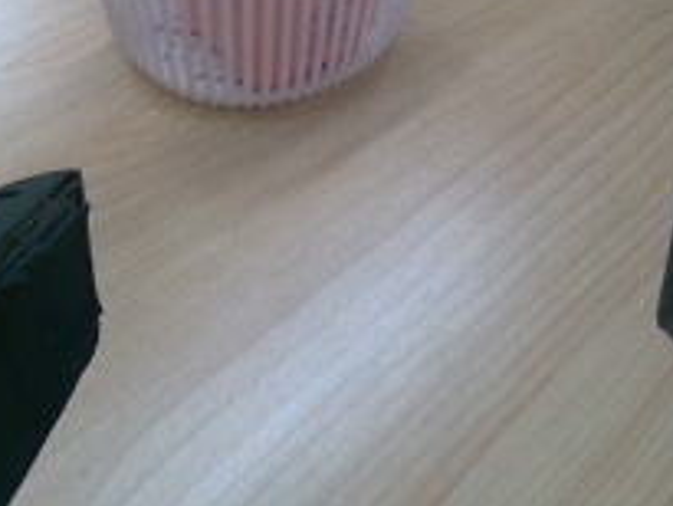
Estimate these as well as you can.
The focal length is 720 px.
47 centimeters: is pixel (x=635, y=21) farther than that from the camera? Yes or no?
no
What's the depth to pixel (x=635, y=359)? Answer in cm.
24.3 centimeters
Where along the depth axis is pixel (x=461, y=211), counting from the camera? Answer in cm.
26.9 centimeters
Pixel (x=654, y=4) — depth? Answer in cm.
34.8 centimeters
